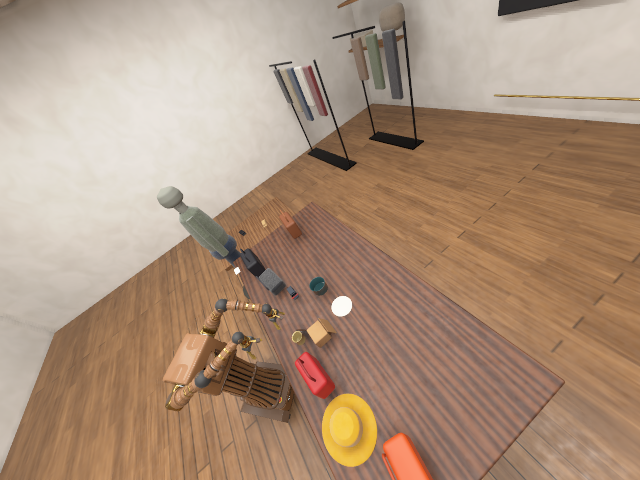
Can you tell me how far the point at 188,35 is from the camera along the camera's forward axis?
12.705ft

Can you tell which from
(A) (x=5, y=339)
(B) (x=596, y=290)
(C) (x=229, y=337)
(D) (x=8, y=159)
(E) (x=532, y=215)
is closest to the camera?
(B) (x=596, y=290)

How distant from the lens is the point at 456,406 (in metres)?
1.280

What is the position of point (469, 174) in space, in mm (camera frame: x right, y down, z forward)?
(2137, -936, 3362)

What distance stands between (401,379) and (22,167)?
5.856 metres

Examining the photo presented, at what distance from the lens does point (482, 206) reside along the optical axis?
115.80 inches

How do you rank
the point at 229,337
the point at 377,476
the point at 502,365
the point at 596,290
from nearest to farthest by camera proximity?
the point at 377,476 → the point at 502,365 → the point at 596,290 → the point at 229,337

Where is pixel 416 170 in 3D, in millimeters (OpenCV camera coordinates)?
(1581, -1139, 3853)

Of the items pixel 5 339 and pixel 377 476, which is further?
pixel 5 339

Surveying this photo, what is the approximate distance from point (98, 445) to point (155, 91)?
5126mm

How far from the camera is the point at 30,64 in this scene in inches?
126.53

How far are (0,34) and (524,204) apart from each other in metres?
6.821

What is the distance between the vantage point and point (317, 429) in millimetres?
1451

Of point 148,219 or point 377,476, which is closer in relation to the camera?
point 377,476

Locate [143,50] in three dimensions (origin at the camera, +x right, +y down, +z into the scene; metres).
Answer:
(-2.771, -2.975, 3.692)

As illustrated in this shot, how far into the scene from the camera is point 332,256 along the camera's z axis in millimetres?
2306

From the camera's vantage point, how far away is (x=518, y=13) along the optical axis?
3.057 m

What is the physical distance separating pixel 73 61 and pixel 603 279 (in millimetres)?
6799

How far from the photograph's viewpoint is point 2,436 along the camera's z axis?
3360 mm

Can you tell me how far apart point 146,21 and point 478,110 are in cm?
560.8

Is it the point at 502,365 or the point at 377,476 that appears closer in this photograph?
the point at 377,476

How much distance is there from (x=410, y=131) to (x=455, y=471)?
4.954 m

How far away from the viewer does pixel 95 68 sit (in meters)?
3.526
